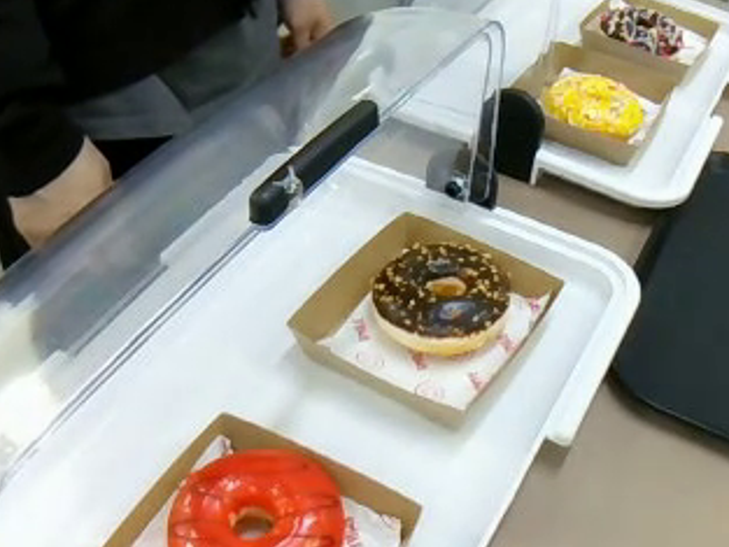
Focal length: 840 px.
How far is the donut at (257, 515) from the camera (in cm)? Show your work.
True span ≈ 9.1 cm
Edges: (168, 529), (343, 529)
Span in pixels = 343 − 168 = 175 px
Distance = focal length × true span / span in pixels = 840 × 9.1 / 175 = 43.7 cm
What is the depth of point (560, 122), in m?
0.720
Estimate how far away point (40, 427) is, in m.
0.276
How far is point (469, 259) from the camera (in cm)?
57.9
